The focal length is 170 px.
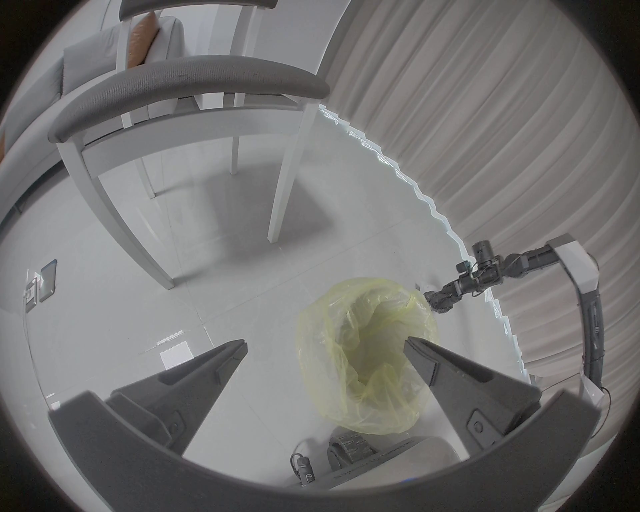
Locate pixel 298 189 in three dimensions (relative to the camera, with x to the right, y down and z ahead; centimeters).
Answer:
(-9.1, -29.4, 71.3)

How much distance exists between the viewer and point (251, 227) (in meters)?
0.544

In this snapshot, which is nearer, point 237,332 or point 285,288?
point 237,332

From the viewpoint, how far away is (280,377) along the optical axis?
369mm

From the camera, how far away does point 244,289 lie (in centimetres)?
44.6

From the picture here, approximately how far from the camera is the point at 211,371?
0.199ft

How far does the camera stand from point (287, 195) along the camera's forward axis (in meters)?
0.388

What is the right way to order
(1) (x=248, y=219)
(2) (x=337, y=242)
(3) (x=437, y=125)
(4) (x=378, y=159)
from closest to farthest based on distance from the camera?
(1) (x=248, y=219)
(2) (x=337, y=242)
(3) (x=437, y=125)
(4) (x=378, y=159)

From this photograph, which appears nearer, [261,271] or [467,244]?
[261,271]

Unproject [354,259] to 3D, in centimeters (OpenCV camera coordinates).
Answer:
(12.9, 0.9, 63.1)

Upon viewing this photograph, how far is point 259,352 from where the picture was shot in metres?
0.383

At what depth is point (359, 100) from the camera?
1.185 m

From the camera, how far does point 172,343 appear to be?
1.023ft

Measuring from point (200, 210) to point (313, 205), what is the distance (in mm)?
431

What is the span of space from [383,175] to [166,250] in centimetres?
127.4

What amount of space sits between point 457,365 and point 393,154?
157.5cm

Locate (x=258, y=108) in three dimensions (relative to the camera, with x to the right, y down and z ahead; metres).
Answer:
(-0.085, -0.205, 0.184)

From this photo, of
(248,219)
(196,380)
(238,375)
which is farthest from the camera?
(248,219)

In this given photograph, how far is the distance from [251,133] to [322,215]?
48.7 cm

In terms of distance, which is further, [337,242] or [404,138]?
[404,138]

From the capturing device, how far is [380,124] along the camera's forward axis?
1.168 meters

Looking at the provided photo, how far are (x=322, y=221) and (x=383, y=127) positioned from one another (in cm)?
118.9

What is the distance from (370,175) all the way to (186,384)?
119.6cm
